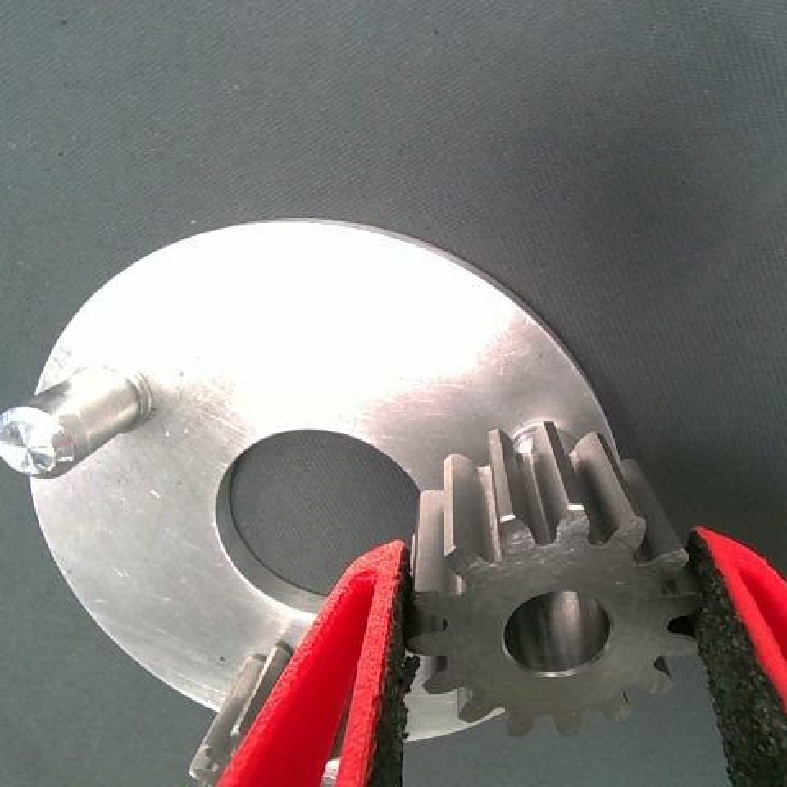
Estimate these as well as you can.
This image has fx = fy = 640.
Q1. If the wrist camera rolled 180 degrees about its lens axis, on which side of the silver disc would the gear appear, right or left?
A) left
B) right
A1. A) left

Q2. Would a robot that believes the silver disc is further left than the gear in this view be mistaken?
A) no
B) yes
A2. A) no

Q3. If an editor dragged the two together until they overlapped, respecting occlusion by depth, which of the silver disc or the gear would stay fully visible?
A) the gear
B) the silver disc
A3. A) the gear

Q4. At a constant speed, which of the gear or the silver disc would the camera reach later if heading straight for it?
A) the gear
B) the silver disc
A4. B) the silver disc

